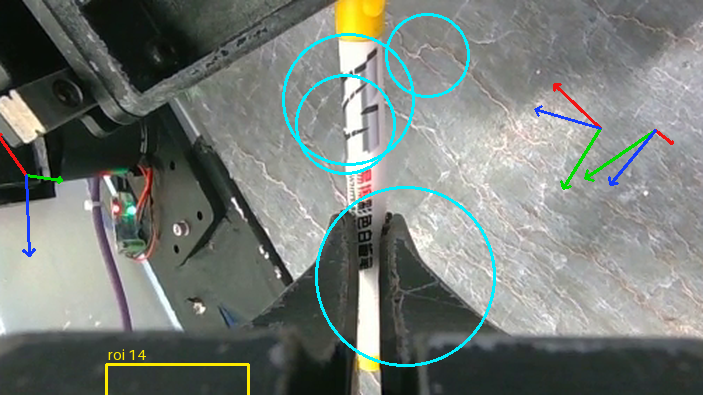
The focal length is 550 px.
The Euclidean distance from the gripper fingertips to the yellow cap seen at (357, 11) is 0.06 m.
